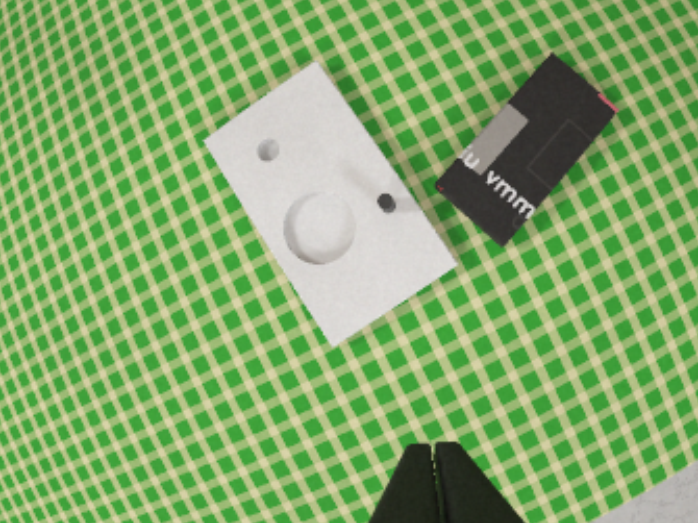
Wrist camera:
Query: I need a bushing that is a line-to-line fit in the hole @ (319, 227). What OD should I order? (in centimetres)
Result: 2.5
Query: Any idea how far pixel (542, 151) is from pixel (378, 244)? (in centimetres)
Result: 6.4
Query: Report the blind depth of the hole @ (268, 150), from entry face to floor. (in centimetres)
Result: 0.3
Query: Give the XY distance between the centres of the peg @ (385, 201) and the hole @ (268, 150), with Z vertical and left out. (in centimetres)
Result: 4.7
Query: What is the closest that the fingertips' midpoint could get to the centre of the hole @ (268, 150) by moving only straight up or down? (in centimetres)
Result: 9.6
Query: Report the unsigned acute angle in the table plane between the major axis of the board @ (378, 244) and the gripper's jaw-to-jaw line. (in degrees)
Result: 58
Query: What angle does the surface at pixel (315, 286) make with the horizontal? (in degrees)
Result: 0
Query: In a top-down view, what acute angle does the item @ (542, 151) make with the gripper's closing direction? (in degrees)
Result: 46
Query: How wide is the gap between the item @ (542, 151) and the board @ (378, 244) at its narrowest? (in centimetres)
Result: 0.8
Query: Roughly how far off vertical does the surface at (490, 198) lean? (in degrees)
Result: 90
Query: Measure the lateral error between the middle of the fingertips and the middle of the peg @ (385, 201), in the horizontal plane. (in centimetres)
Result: 5.8
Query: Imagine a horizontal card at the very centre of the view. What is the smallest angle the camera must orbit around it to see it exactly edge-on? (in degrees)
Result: 81
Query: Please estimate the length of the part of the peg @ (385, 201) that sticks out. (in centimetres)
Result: 1.2
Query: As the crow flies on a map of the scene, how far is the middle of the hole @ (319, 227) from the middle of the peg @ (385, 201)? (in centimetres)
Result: 2.5
